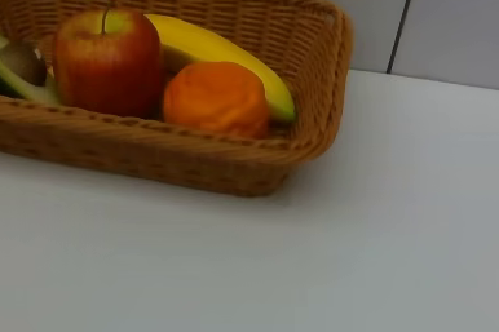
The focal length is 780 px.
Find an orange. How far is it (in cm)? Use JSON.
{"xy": [213, 96], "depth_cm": 52.6}
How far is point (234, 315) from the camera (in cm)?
48.6
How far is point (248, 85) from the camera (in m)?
0.533
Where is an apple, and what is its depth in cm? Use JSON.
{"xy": [106, 48], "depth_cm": 52.6}
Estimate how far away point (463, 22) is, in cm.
62.9
